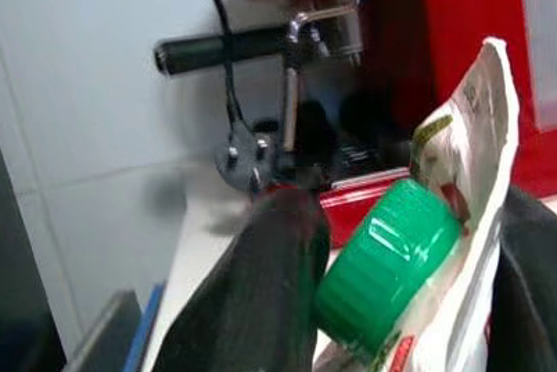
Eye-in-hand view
I'd like to know the width of the green cap. A rough figure will do. Spell it out.

Twelve millimetres.

From end to end, how long is the green cap? A rough figure will do. Spell it out.

Twenty-five millimetres.

